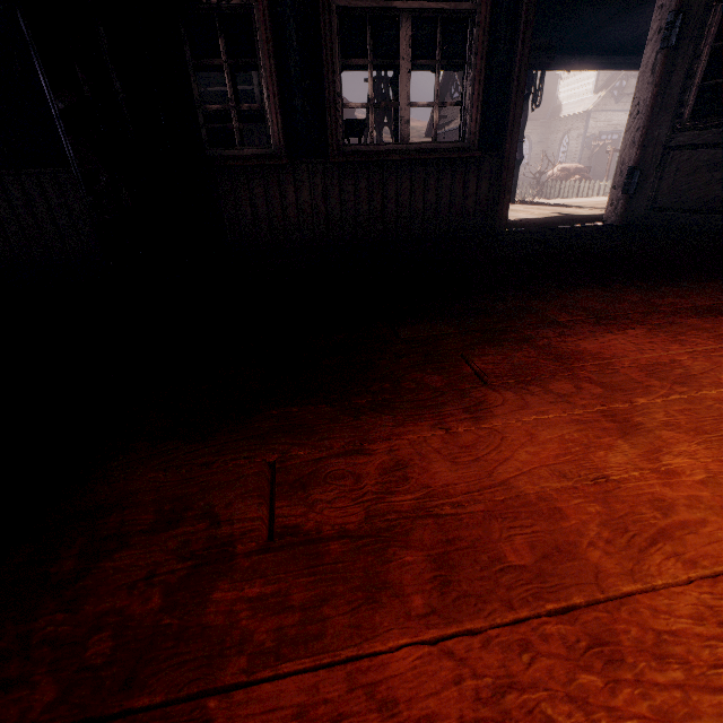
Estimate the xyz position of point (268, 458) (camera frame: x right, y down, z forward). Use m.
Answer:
(-0.25, 0.26, 0.98)

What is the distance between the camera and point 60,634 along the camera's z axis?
61 centimetres

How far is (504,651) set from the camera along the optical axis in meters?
0.57

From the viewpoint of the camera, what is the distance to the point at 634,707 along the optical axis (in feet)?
1.65

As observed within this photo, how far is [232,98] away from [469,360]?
350cm

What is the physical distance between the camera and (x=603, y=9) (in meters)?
5.80

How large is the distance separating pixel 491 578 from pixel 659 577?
0.30 m

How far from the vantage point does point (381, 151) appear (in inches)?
145

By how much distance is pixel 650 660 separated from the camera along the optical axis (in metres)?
0.55

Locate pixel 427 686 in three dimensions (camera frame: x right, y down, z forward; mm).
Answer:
(97, 479, 533)

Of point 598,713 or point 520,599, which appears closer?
point 598,713

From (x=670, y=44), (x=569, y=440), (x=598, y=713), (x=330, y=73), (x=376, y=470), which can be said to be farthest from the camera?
(x=670, y=44)

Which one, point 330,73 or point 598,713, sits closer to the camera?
point 598,713

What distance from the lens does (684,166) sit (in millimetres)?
3852

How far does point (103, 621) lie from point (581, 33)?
32.0 ft

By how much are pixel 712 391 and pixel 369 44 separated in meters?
3.89

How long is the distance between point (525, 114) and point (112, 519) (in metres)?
8.99

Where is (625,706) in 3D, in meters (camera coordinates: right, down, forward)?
(0.37, 0.48, 0.50)

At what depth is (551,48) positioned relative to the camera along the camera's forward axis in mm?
5398

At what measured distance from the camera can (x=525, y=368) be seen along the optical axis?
4.46 feet

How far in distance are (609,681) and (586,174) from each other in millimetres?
23861

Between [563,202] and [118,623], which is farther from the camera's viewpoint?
[563,202]

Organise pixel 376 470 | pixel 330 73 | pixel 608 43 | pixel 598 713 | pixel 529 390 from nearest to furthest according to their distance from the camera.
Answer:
pixel 598 713
pixel 376 470
pixel 529 390
pixel 330 73
pixel 608 43
